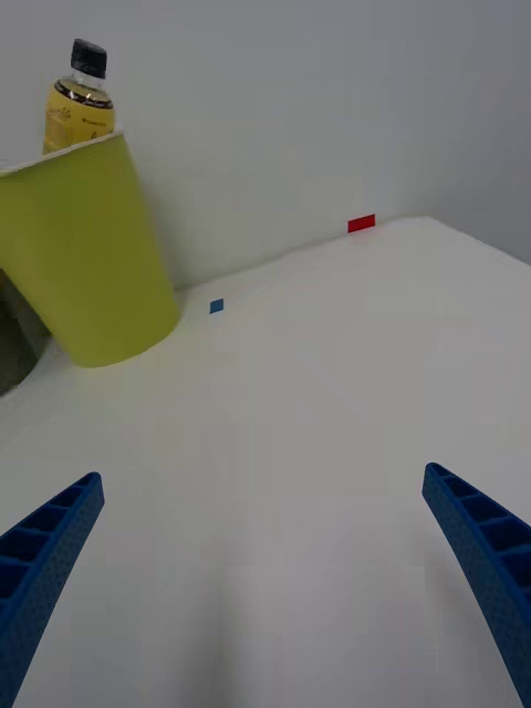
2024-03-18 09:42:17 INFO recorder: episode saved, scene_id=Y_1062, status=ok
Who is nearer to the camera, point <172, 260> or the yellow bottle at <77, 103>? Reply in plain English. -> That's the yellow bottle at <77, 103>.
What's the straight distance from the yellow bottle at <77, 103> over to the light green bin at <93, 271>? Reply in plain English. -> Approximately 16.2 centimetres.
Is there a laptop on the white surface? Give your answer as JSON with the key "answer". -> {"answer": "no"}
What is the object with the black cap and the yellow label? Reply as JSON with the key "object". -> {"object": "bottle"}
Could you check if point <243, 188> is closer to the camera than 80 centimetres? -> yep
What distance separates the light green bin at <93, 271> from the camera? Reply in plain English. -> 47.0 centimetres or so.
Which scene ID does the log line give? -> The scene ID in the log line is Y_1062.
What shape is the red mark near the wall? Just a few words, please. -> A small rectangle
